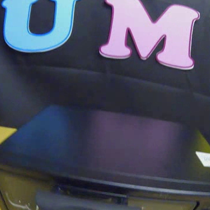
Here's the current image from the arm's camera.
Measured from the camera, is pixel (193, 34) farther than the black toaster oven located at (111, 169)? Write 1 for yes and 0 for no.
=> 1
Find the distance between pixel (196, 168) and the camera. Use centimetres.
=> 21.7 cm or so.
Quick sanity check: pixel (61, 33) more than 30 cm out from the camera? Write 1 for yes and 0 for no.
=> 1
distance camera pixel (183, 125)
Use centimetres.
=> 36.8 cm.
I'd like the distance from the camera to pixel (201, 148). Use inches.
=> Somewhere near 11.0 in.
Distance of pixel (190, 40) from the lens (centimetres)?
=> Roughly 65.5 cm.
